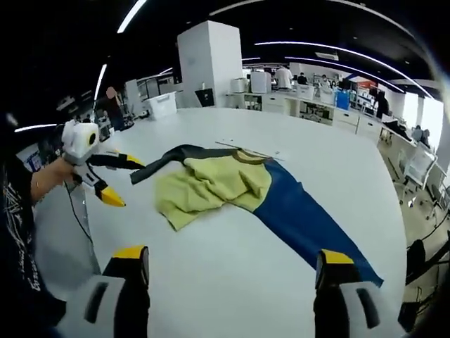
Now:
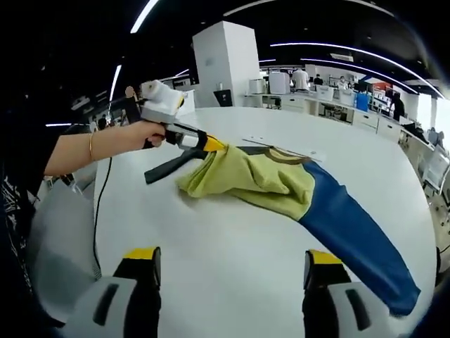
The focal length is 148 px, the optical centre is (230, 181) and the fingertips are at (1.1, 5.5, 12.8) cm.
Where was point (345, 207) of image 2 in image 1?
[300, 201]
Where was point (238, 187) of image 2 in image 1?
[205, 186]
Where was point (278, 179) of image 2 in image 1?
[239, 178]
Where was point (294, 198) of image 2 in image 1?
[251, 194]
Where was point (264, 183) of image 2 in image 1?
[227, 182]
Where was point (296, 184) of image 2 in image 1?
[252, 182]
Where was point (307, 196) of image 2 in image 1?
[262, 191]
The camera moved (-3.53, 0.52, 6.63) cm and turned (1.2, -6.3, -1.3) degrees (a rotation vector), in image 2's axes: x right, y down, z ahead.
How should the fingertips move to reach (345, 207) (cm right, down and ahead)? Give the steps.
Match in image 1: (300, 201)
Lens distortion: too large to triangulate
Depth by eye ≈ 21.8 cm
Right of the camera ≈ 22.0 cm
Down from the camera ≈ 4.9 cm
Offset = (right, down, depth) - fingertips = (22.0, 4.9, 21.8) - (1.1, 5.5, 12.8) = (20.9, -0.6, 9.0) cm
If I closed now, would that point be between the fingertips? no
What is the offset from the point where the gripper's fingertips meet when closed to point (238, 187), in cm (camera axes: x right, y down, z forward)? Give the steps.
Match in image 1: (205, 186)
Lens distortion: small
Corrected for the turn = (205, 186) rotated by (-1.2, 6.3, 1.3) degrees = (221, 189)
Shift in x = 221 - 238 = -17 px
Pixels from centre = 221 - 230 = -9 px
Depth = (focal length * move right - pixels from centre * move ahead) / shift = (148 * (-3.53) - (-9) * 6.63) / (-17) = (-522.44 - (-59.67)) / (-17) = -462.77 / (-17) = 27.2 cm
Right of the camera = (x - centre x) * depth / focal length = (238 - 230) * 27.2 / 148 = 1.5 cm
Down from the camera = (y - centre y) * depth / focal length = (187 - 181) * 27.2 / 148 = 1.1 cm
Offset = (right, down, depth) - fingertips = (1.5, 1.1, 27.2) - (1.1, 5.5, 12.8) = (0.4, -4.4, 14.4) cm
If I closed now, would that point be between the fingertips? no
